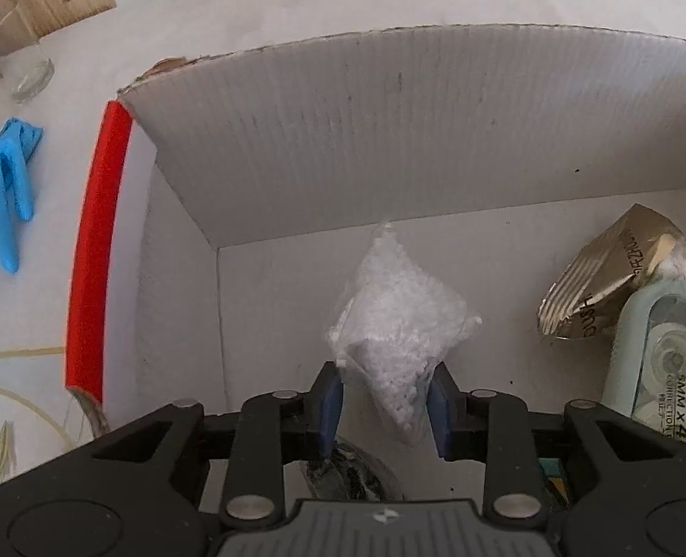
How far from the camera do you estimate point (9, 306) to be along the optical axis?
8.81 inches

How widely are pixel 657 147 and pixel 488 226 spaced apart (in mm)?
96

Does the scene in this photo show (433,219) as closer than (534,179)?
No

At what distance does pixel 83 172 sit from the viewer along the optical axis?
0.839 ft

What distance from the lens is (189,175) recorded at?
0.553 feet

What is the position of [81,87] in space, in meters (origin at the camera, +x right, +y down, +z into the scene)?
(-0.208, -0.146, 0.291)

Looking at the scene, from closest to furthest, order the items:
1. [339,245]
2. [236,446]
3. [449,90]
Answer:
[236,446], [449,90], [339,245]

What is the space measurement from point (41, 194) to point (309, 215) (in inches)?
7.73

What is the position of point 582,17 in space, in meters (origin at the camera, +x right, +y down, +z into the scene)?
(0.184, -0.206, 0.279)

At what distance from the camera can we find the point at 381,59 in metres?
0.133

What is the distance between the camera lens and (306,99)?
0.144m

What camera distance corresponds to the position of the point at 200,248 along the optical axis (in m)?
0.200

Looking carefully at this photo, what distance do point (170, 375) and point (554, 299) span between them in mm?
147

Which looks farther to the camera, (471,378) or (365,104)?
(471,378)

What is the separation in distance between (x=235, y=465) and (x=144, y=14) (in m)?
0.390

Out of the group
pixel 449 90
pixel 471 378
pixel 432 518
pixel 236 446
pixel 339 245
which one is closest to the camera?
pixel 432 518

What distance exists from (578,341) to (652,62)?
5.01 inches

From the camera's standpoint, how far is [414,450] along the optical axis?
7.07 inches

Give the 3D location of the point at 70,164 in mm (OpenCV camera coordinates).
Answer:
(-185, -74, 260)

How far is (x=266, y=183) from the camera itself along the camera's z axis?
18.2cm

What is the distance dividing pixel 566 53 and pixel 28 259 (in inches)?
11.84

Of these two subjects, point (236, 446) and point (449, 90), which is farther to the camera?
point (449, 90)

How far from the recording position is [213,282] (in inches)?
8.21
